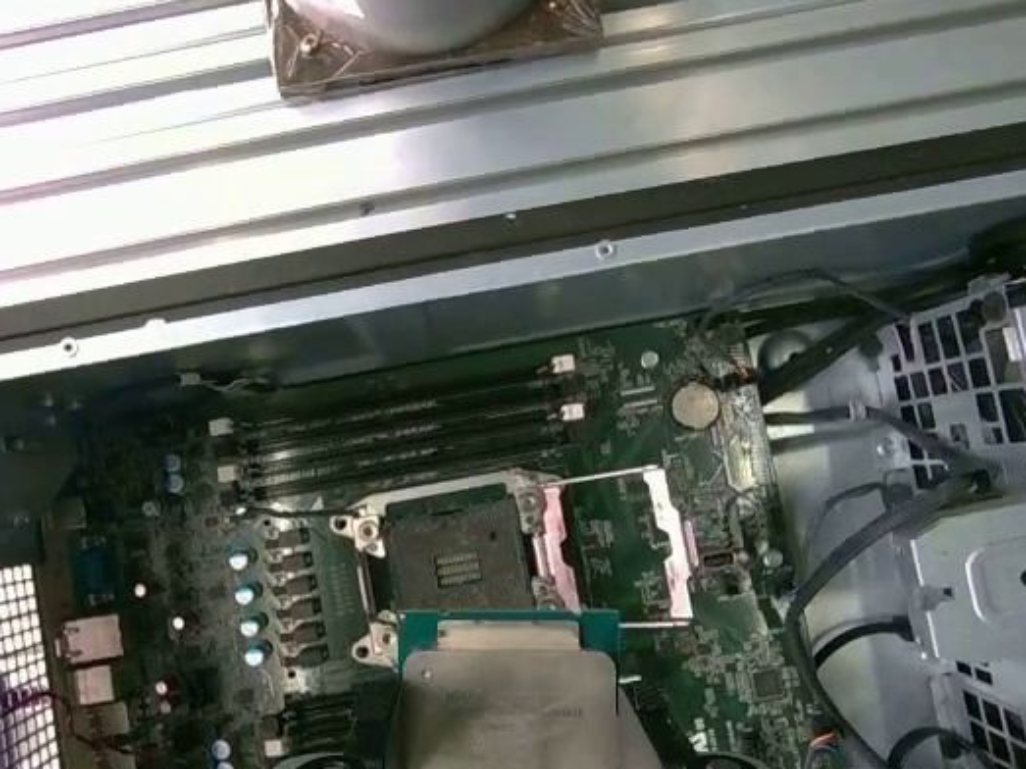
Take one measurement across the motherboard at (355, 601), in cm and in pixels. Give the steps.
Real span ≈ 28.3 cm
Edges: (120, 633), (787, 544)
Apparent span = √((787 - 120)² + (633 - 544)²) = 673 px
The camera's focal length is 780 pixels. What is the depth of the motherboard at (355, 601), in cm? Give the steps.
Distance from the camera = focal length × real span / apparent span = 780 × 28.3 / 673 = 32.8 cm
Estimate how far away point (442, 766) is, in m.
0.156
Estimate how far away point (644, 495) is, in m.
0.338
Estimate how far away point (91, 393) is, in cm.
28.3
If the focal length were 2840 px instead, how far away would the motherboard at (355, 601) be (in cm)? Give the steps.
Distance from the camera = focal length × real span / apparent span = 2840 × 28.3 / 673 = 119.4 cm
